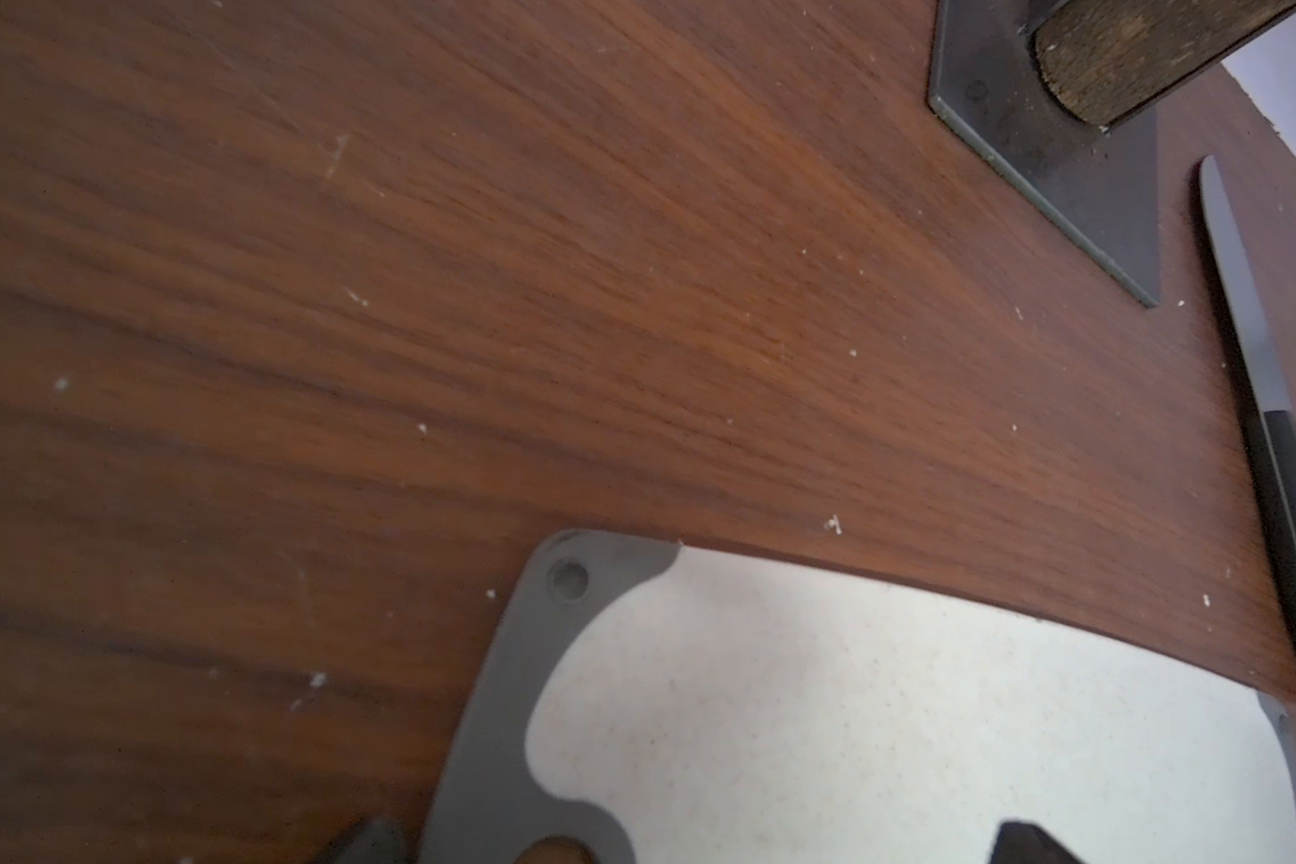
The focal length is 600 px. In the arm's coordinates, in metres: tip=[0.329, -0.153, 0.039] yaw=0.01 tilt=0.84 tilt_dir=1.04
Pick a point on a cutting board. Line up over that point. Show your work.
Cutting board: at (784, 736)
Where the gripper would land: (638, 795)
Error right in the picture ≈ 0.033 m
Error up in the picture ≈ 0.008 m
Picture right, in the arm's axes = (cos(yaw), sin(yaw)) = (cos(0.01), sin(0.01)) = (1.000, 0.010)
Picture up, in the arm's axes = (-sin(yaw), cos(yaw)) = (-0.010, 1.000)
Move = error right * picture right + error up * picture up = 0.033 * (1.000, 0.010) + 0.008 * (-0.010, 1.000) = (0.033, 0.008) m
Goal = tip + move = (0.329, -0.153) + (0.033, 0.008) = (0.362, -0.145) m
Distance to move = sqrt(0.033^2 + 0.008^2) = 0.034 m
Already lined up (within 0.02 m)? 0.034 >= 0.02, so no
